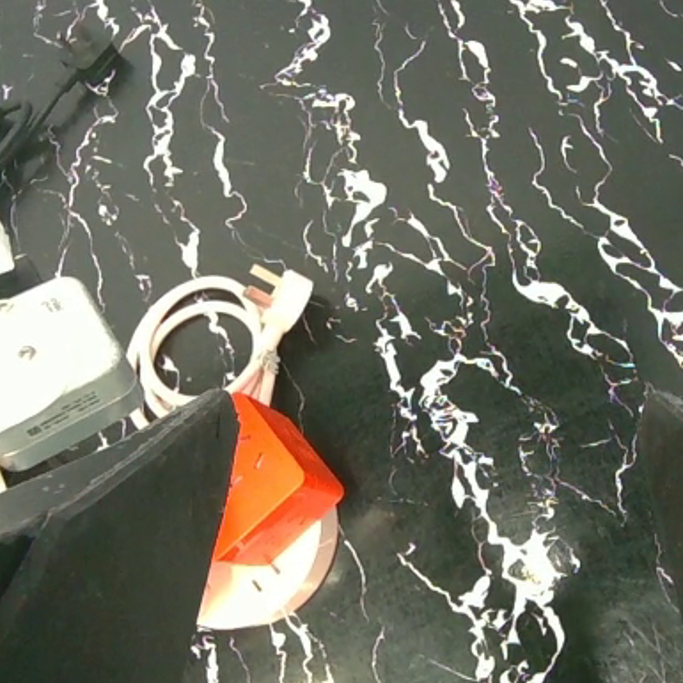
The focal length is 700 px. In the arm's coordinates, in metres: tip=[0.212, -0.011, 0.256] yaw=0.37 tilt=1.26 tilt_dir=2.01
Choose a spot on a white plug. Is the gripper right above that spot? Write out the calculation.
White plug: pixel (282, 295)
Going straight down, the gripper lands at: (529, 523)
Gap right in the picture ~ -0.139 m
Gap up in the picture ~ 0.131 m
Picture right, in the arm's axes = (cos(yaw), sin(yaw)) = (cos(0.37), sin(0.37)) = (0.932, 0.362)
Picture up, in the arm's axes = (-sin(yaw), cos(yaw)) = (-0.362, 0.932)
Move = gap right * picture right + gap up * picture up = -0.139 * (0.932, 0.362) + 0.131 * (-0.362, 0.932) = (-0.177, 0.072) m
New position = tip + move = (0.212, -0.011) + (-0.177, 0.072) = (0.035, 0.061) m
Distance to move = sqrt((-0.177)**2 + 0.072**2) = 0.191 m
Lined up (within 0.02 m)? 0.191 >= 0.02, so no
